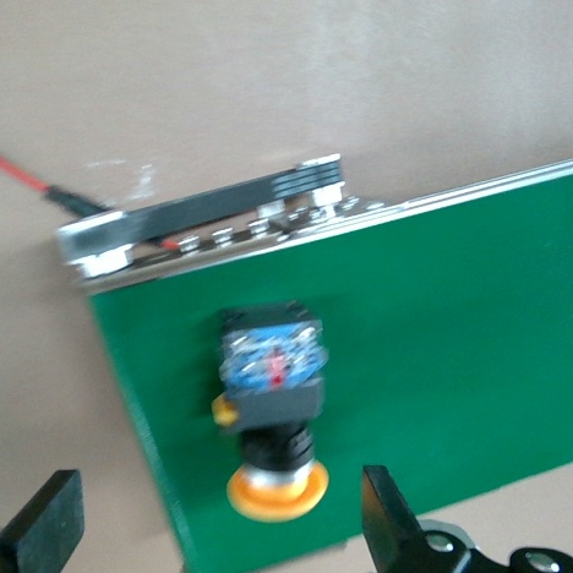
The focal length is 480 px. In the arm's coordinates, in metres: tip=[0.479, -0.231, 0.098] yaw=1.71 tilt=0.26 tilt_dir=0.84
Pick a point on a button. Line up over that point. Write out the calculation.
Button: pixel (273, 415)
Spot straight below the gripper: (214, 420)
Gap right in the image ≈ 0.021 m
Gap up in the image ≈ 0.013 m
Image right, in the arm's axes = (cos(yaw), sin(yaw)) = (cos(1.71), sin(1.71)) = (-0.139, 0.990)
Image up, in the arm's axes = (-sin(yaw), cos(yaw)) = (-0.990, -0.139)
Move = gap right · image right + gap up · image up = 0.021 · (-0.139, 0.990) + 0.013 · (-0.990, -0.139) = (-0.016, 0.019) m
Goal = tip + move = (0.479, -0.231) + (-0.016, 0.019) = (0.463, -0.212) m
Length of the move = √((-0.016)² + 0.019²) = 0.025 m
Lined up to begin with (within 0.02 m)? 0.025 ≥ 0.02, so no
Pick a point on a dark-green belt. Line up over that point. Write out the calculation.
Dark-green belt: pixel (471, 317)
Spot straight below the gripper: (214, 420)
Gap right in the image ≈ 0.116 m
Gap up in the image ≈ 0.037 m
Image right, in the arm's axes = (cos(yaw), sin(yaw)) = (cos(1.71), sin(1.71)) = (-0.139, 0.990)
Image up, in the arm's axes = (-sin(yaw), cos(yaw)) = (-0.990, -0.139)
Move = gap right · image right + gap up · image up = 0.116 · (-0.139, 0.990) + 0.037 · (-0.990, -0.139) = (-0.053, 0.110) m
Goal = tip + move = (0.479, -0.231) + (-0.053, 0.110) = (0.426, -0.121) m
Length of the move = √((-0.053)² + 0.110²) = 0.122 m
Lined up to begin with (within 0.02 m)? 0.122 ≥ 0.02, so no
